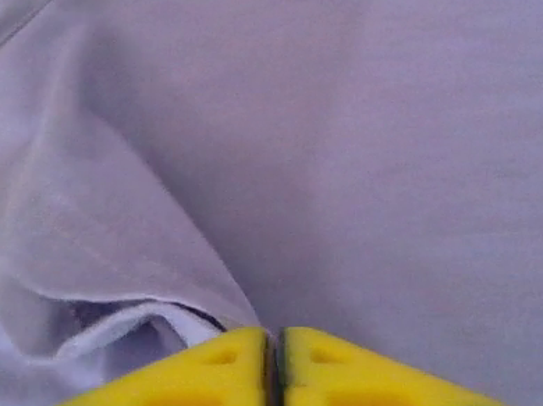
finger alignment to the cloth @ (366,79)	right 3.0 centimeters and up 1.6 centimeters
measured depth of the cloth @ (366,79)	17.4 centimeters
